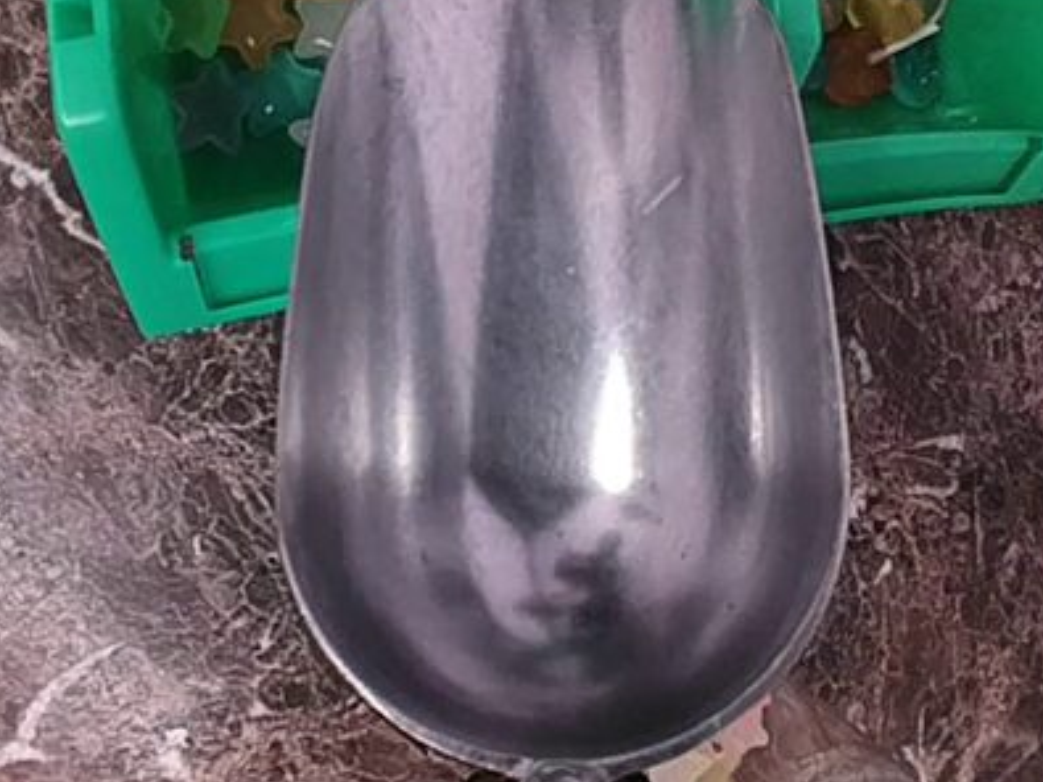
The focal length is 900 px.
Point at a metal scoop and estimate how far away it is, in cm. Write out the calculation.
Pixel: (561, 442)
Edges: (278, 451), (846, 451)
Size in the image = 846 - 278 = 568 px
Physical size ~ 6.2 cm
Depth = focal length * physical size / size in the image = 900 * 6.2 / 568 = 9.8 cm
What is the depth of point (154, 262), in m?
0.15
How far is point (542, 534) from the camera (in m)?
0.09
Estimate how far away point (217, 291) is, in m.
0.17
